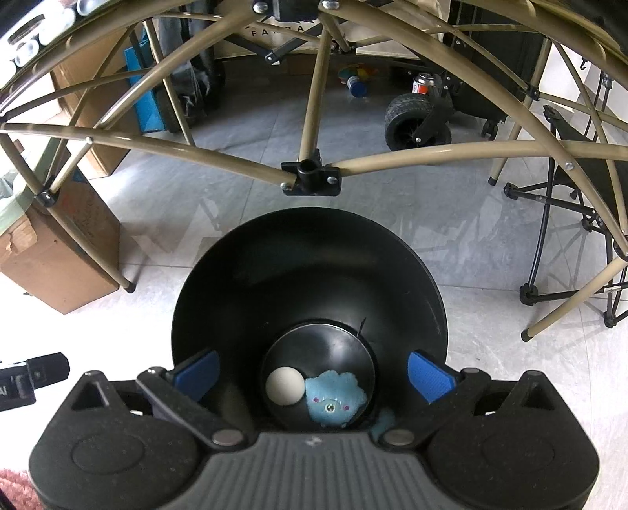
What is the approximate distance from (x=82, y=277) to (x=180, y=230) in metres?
0.26

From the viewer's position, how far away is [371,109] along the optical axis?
2.691 ft

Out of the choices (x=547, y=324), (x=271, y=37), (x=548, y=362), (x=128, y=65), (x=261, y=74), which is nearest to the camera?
(x=547, y=324)

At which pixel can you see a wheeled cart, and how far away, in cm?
(416, 118), 57.2 cm

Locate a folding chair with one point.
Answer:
[593, 181]

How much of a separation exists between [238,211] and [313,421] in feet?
1.53

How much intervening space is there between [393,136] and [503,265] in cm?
39.5

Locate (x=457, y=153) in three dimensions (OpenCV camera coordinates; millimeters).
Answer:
(108, -98, 188)

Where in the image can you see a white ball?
(285,385)

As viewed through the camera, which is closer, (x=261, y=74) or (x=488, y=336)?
(x=488, y=336)

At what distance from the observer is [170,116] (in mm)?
743

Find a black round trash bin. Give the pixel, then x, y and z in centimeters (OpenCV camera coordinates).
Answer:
(310,275), at (-0.6, -0.9, 34.2)

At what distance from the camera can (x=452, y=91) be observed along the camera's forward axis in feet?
1.64

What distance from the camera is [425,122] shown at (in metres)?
0.56

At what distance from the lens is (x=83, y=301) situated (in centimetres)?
52.5

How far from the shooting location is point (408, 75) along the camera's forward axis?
0.84 metres

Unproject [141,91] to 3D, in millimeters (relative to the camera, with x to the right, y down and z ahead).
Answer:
(-137, -151, 162)

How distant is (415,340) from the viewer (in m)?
0.26

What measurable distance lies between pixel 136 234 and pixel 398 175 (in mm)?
669

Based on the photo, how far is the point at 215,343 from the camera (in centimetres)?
28.2

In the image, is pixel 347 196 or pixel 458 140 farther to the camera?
pixel 458 140
